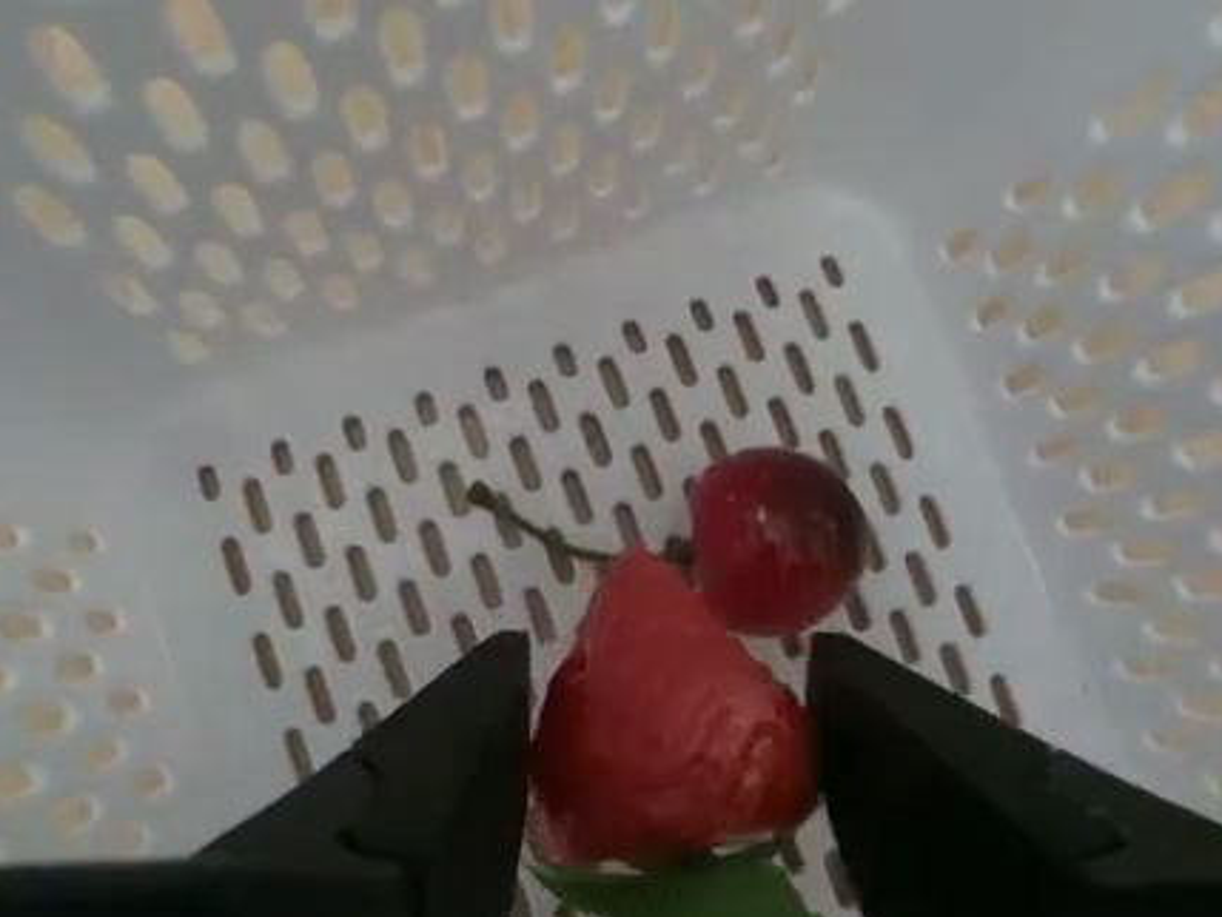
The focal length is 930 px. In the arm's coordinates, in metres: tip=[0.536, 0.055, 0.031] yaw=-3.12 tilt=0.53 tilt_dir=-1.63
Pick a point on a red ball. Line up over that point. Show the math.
Red ball: pixel (776, 536)
Spot straight below the gripper: (681, 681)
Offset right in the image ≈ 0.012 m
Offset up in the image ≈ 0.019 m
Image right, in the arm's axes = (cos(yaw), sin(yaw)) = (cos(-3.12), sin(-3.12)) = (-1.000, -0.022)
Image up, in the arm's axes = (-sin(yaw), cos(yaw)) = (0.022, -1.000)
Move = offset right · image right + offset up · image up = 0.012 · (-1.000, -0.022) + 0.019 · (0.022, -1.000) = (-0.012, -0.019) m
Target = tip + move = (0.536, 0.055) + (-0.012, -0.019) = (0.524, 0.036) m
Distance to move = √((-0.012)² + (-0.019)²) = 0.022 m
Lined up already (within 0.02 m)? 0.022 ≥ 0.02, so no
